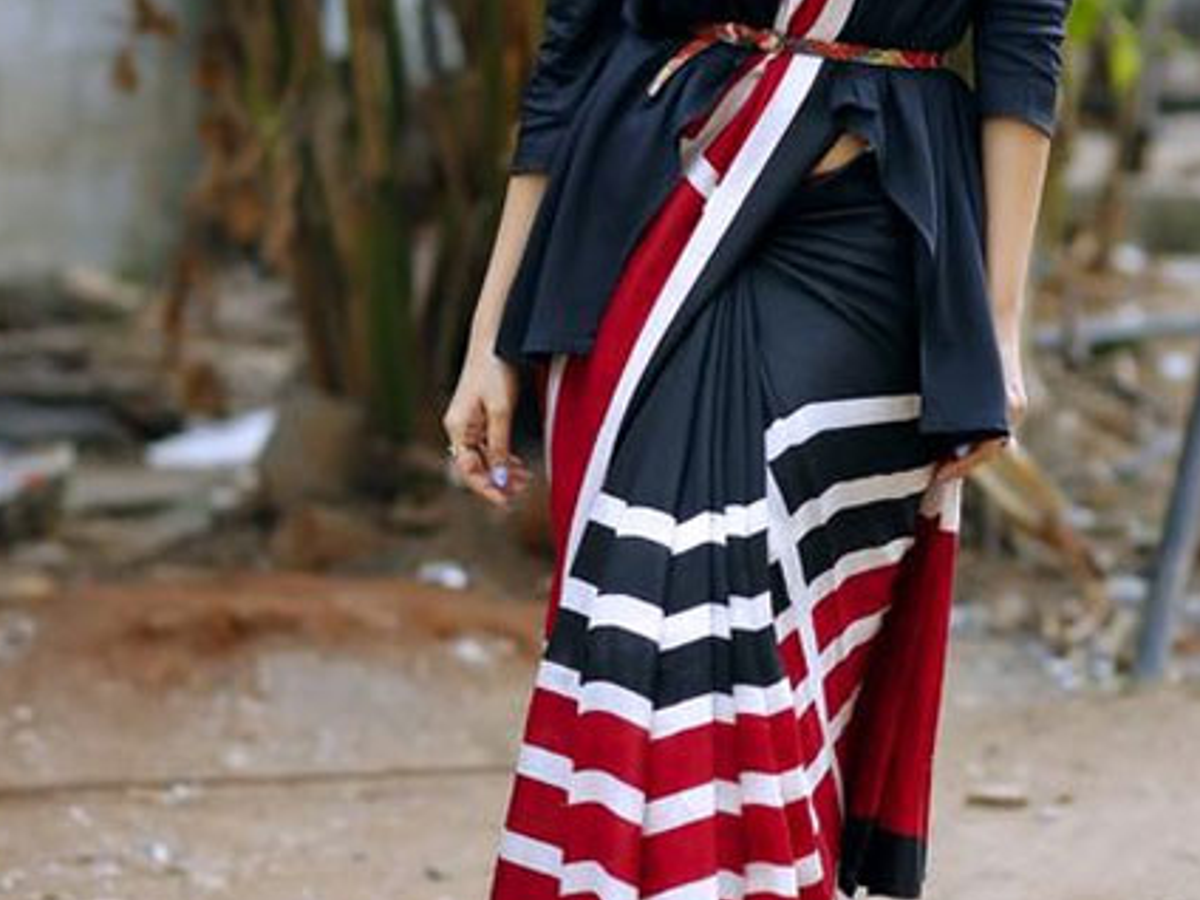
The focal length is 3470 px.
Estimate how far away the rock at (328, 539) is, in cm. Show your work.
Endpoints: (271, 539), (385, 539)
Actual span ≈ 21.4 cm
Span in pixels = 385 − 271 = 114 px
Distance = focal length × actual span / span in pixels = 3470 × 21.4 / 114 = 651.4 cm
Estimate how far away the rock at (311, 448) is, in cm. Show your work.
Endpoints: (301, 381), (301, 511)
Actual span ≈ 25.4 cm
Span in pixels = 511 − 381 = 130 px
Distance = focal length × actual span / span in pixels = 3470 × 25.4 / 130 = 678.0 cm
